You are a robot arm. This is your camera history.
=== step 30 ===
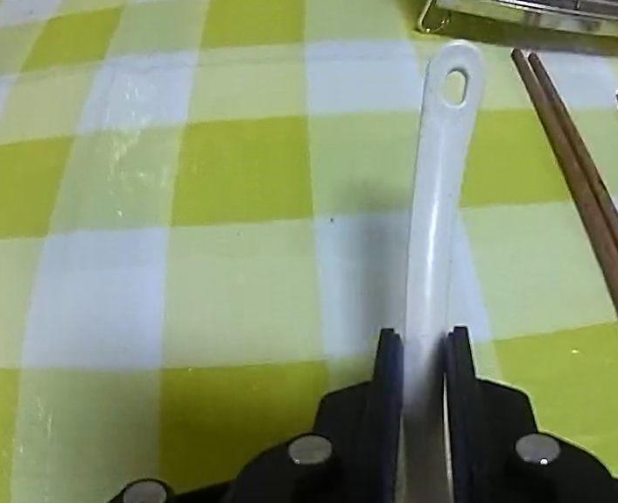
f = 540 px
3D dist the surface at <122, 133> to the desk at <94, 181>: 29 mm
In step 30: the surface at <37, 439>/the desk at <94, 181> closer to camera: the surface at <37, 439>
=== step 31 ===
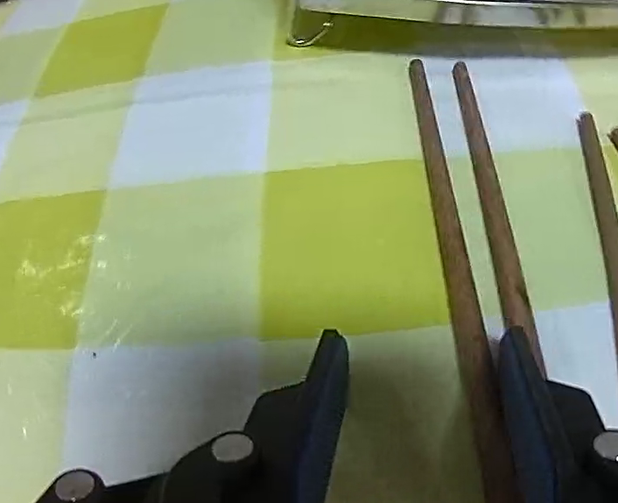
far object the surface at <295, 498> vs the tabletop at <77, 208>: the tabletop at <77, 208>
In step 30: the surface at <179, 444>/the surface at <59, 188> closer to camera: the surface at <179, 444>
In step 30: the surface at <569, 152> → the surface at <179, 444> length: 197 mm
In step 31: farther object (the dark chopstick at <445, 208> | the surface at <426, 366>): the dark chopstick at <445, 208>
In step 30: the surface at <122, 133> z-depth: 237 mm
